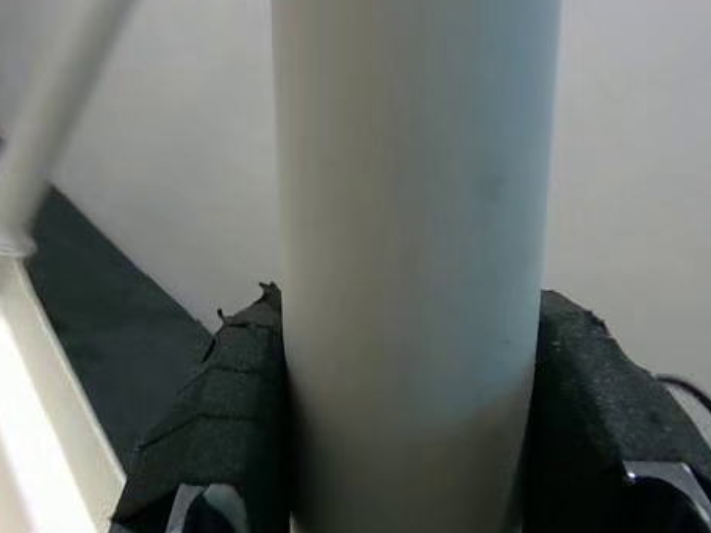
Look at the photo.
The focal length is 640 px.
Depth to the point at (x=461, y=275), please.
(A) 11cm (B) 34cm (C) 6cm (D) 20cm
(C)
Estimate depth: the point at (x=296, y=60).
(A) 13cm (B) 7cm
(B)
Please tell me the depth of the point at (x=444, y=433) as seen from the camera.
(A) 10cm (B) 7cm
(B)
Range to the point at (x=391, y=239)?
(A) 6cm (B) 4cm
(A)
